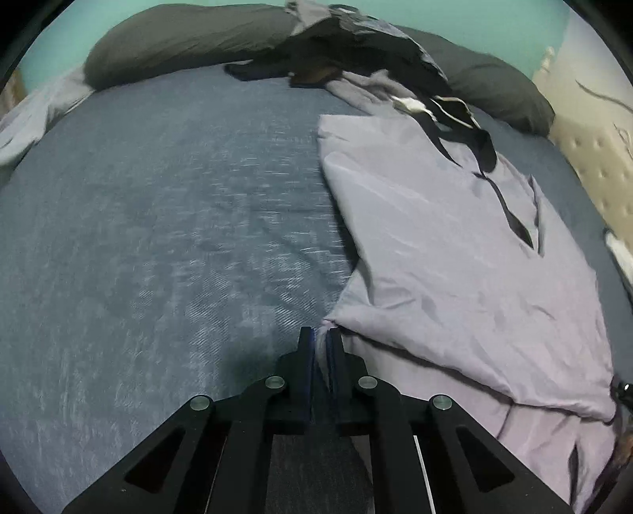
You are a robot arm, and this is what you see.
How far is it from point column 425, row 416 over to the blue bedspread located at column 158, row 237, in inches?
Around 8 inches.

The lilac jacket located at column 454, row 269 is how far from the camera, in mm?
141 millimetres or so.

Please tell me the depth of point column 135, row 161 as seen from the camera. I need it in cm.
I'd estimate 21 centimetres.

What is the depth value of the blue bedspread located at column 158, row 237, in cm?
It's 17 centimetres away.

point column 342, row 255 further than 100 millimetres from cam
Yep.

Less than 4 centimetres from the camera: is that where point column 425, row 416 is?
Nope.

